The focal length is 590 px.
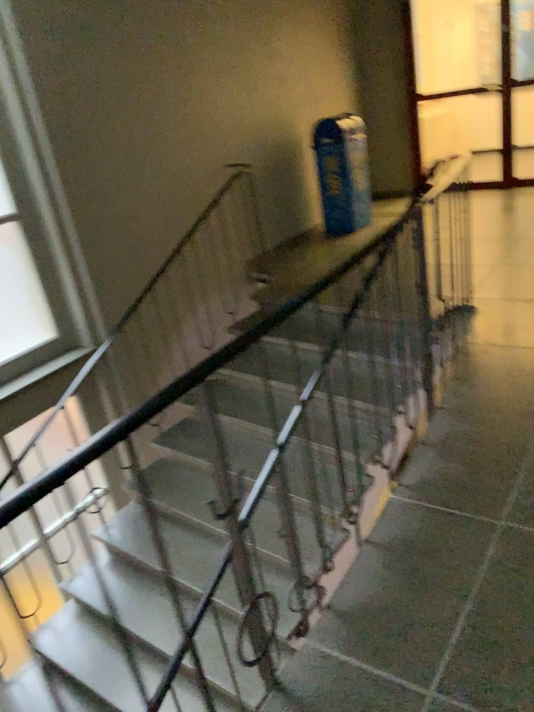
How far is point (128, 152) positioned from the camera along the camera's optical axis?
4.17 m

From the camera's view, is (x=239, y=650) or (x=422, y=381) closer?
(x=422, y=381)

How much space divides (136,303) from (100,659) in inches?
91.9

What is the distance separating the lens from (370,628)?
1.64 m

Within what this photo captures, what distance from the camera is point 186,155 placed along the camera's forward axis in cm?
469

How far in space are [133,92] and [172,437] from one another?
2439 mm

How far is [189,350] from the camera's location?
4.43m

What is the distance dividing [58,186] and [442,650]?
3.38 meters

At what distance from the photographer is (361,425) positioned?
11.2 feet

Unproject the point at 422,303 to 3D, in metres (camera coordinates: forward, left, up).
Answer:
(2.81, -0.75, 0.22)

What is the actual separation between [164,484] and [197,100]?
3.00 metres

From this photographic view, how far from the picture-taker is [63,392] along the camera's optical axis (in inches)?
156

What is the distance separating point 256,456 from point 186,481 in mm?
682

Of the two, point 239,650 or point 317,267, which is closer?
point 239,650

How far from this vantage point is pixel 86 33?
3785 mm

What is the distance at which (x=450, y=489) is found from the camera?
6.95 ft

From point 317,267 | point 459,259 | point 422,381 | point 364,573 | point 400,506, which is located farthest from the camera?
point 317,267

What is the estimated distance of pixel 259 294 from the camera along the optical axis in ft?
15.4

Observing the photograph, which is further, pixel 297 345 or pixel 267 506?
pixel 297 345

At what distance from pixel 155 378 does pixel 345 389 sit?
1.46 m

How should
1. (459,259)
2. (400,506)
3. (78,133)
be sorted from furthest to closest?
(459,259), (78,133), (400,506)

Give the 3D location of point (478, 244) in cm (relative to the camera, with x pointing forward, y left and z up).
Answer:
(467, -169, 82)

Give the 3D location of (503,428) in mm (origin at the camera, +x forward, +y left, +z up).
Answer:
(2428, -980, -330)
